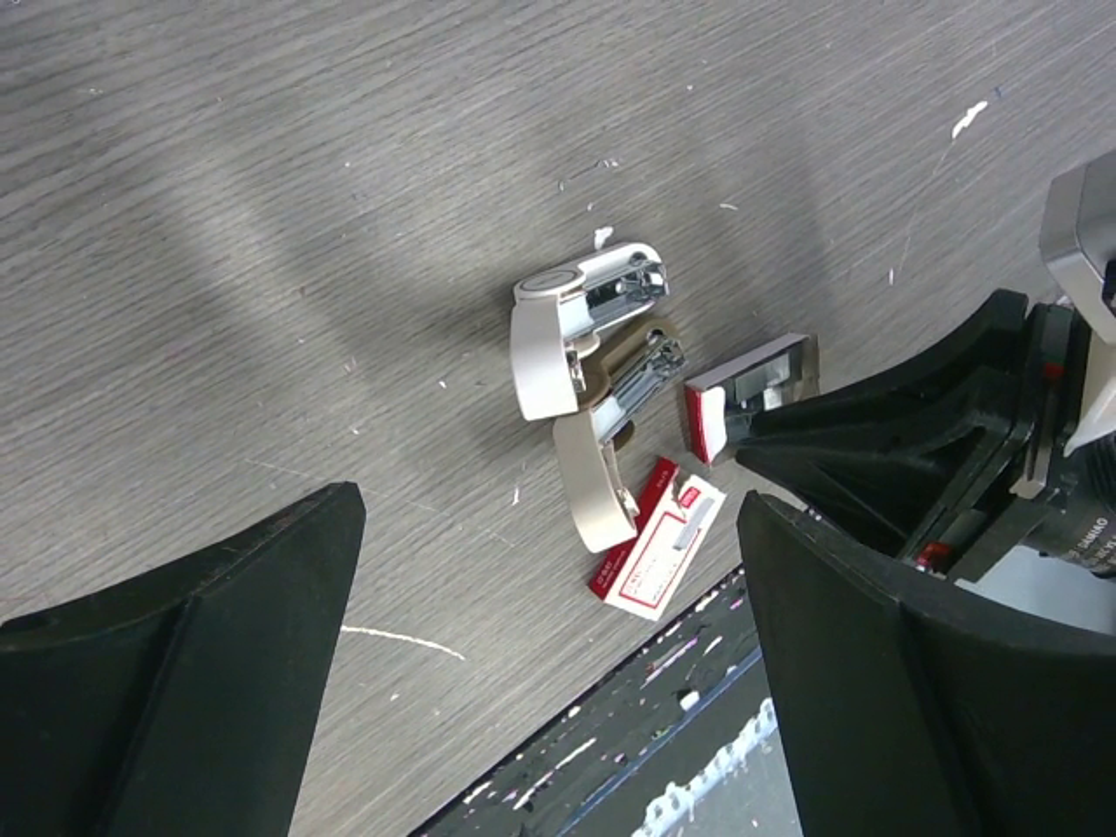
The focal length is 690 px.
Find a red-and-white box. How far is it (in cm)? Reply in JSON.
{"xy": [640, 574], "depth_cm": 30.1}
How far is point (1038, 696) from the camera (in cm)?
5.7
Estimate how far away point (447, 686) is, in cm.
28.3
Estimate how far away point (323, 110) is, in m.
0.202
